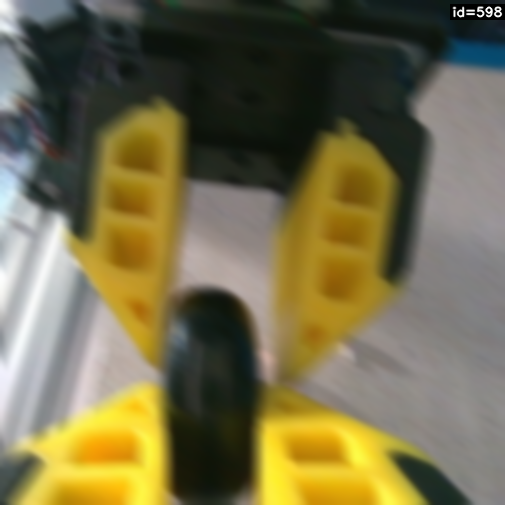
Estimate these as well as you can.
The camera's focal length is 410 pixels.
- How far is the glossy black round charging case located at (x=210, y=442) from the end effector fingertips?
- Approximately 1.9 centimeters
